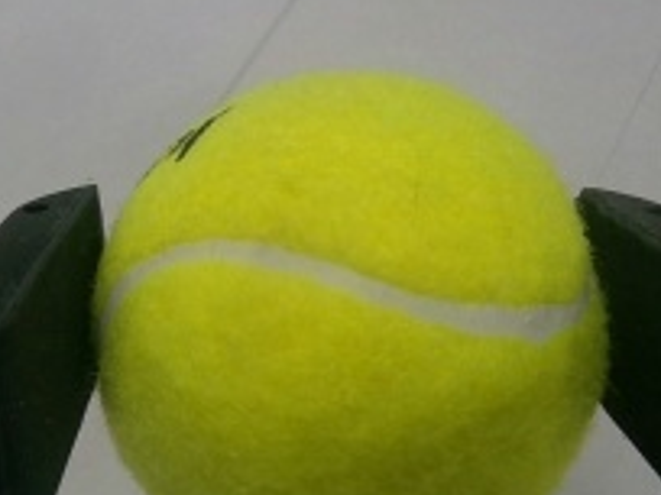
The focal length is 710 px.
Does the surface at (212, 40) appear closer to the camera than the surface at (442, 422) in this picture?
no
Does the surface at (588, 490) appear closer to the camera than the surface at (500, 205) in this picture?
no
Let me know the depth of the ball near (351, 331). (in centimeters)
7.6 centimeters
If I drew a straight line from the surface at (335, 224) to the ball near (351, 331), how long would it be, in centimeters?
1.2 centimeters
What distance separates the surface at (212, 228) from the camera, in centimeters?
8.2 centimeters
what's the real distance the surface at (212, 40) to the surface at (442, 422)
(in centimeters)
13.8 centimeters
how far apart the surface at (56, 279) and the surface at (588, 490)
(in centimeters)
12.5 centimeters
